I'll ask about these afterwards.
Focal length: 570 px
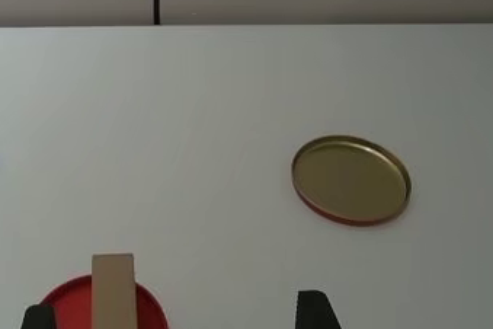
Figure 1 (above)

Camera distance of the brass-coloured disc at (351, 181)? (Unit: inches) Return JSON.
{"result_in": 12.9}
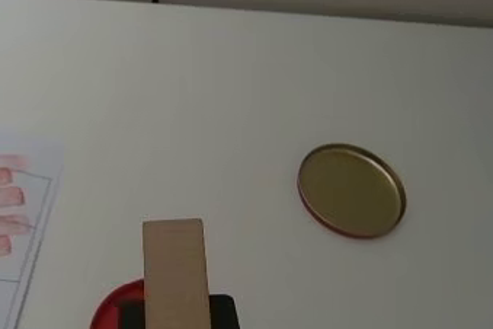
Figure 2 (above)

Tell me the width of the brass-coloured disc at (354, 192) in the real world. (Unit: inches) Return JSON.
{"result_in": 2.7}
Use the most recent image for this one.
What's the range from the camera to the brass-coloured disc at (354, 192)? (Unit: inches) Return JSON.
{"result_in": 13.6}
